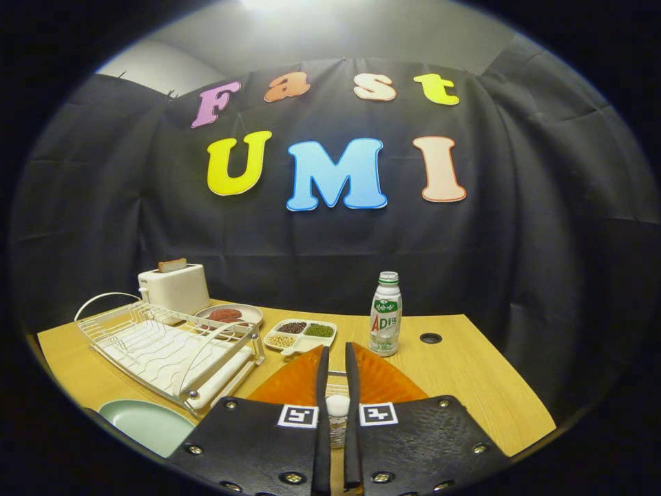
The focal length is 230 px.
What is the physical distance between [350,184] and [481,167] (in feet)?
1.658

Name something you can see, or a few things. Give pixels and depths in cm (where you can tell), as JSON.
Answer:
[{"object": "table", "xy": [472, 371], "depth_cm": 29.8}, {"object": "pale spoon", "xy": [337, 413]}, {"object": "green plate", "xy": [144, 421]}, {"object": "empty rack", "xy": [169, 344], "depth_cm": 36.6}]

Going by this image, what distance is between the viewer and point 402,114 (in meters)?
0.698

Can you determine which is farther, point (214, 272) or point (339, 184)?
point (214, 272)

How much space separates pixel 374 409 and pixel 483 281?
2.648 ft

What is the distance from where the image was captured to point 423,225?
70.8 centimetres

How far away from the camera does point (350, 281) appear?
0.757 m

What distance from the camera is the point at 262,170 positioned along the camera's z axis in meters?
0.782

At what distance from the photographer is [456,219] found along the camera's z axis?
26.92 inches

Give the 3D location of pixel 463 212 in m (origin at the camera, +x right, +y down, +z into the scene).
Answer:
(0.458, -0.146, 0.676)

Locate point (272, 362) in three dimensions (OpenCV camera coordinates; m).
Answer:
(-0.120, 0.261, 0.387)

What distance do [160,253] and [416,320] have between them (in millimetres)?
1081

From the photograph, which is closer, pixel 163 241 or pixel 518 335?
pixel 518 335

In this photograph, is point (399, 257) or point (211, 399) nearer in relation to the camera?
point (211, 399)

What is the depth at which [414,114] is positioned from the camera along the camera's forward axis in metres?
0.690

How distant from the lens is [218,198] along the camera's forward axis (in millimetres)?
806

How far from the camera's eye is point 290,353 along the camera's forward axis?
1.319 feet

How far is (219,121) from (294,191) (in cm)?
59.8
